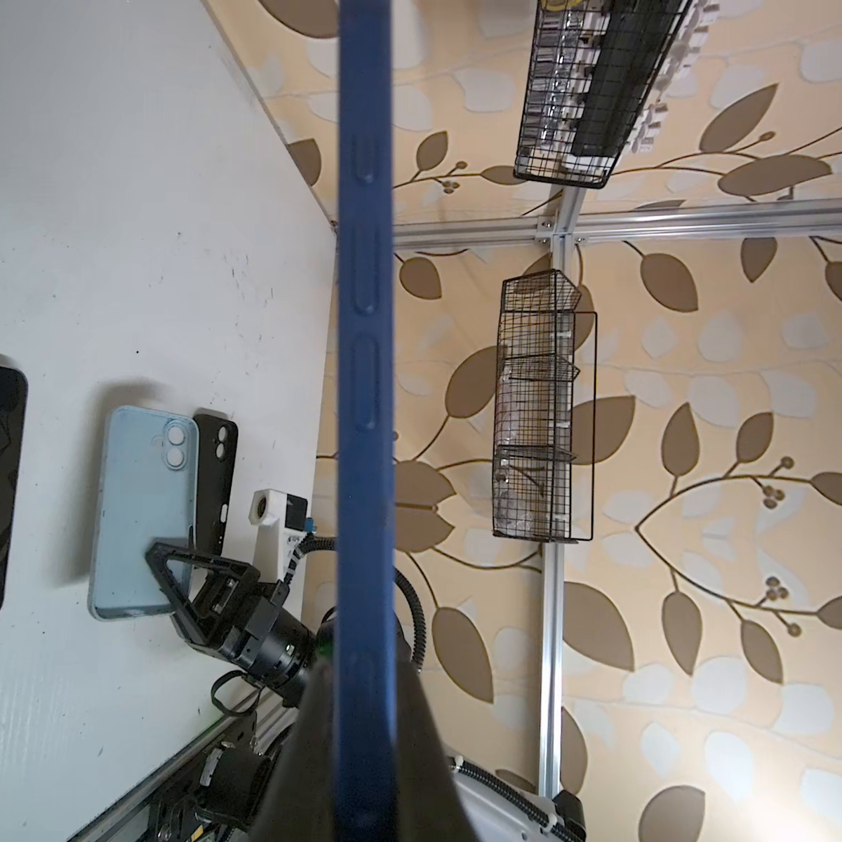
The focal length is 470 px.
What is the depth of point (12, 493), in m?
0.295
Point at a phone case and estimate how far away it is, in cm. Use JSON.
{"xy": [149, 466], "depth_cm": 39.3}
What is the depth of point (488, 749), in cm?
74.9
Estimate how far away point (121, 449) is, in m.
0.370
